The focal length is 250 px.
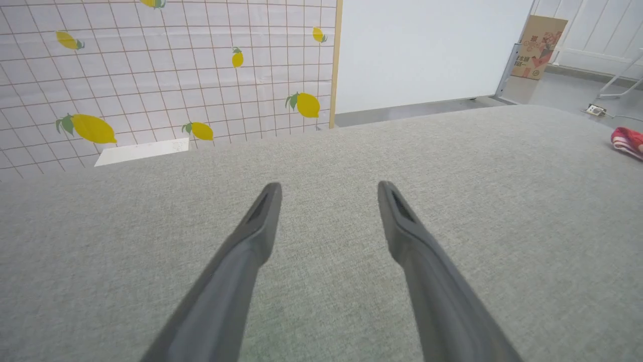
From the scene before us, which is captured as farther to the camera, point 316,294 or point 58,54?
point 58,54

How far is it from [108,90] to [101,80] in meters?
0.026

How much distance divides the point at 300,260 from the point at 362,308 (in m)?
0.044

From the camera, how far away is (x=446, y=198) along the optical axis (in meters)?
0.199

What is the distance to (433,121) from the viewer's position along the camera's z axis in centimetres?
35.8

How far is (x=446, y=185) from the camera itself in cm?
21.5

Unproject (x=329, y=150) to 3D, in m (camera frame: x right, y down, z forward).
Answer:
(0.009, -0.025, 0.266)

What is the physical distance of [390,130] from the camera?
323mm

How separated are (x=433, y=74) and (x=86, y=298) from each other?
135.5 cm

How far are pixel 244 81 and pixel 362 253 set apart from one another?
0.669 metres

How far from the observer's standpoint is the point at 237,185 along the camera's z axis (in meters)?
0.207

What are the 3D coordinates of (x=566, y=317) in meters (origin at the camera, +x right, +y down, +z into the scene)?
(0.131, 0.078, 0.123)

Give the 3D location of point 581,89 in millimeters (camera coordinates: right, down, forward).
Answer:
(2298, -734, 2050)

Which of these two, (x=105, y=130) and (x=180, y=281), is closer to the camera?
(x=180, y=281)

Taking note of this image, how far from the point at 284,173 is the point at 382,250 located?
110 millimetres

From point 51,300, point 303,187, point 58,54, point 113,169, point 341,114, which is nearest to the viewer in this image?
point 51,300

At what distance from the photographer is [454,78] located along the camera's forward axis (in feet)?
4.067

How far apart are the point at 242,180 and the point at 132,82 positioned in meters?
0.593

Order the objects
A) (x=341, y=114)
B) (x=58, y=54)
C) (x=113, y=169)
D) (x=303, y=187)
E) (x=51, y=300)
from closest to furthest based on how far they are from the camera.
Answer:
(x=51, y=300) → (x=303, y=187) → (x=113, y=169) → (x=58, y=54) → (x=341, y=114)

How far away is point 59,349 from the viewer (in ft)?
0.333

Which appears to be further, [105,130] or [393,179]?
[105,130]

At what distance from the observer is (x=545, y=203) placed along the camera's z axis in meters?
0.200

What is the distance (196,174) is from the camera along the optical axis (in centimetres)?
22.1
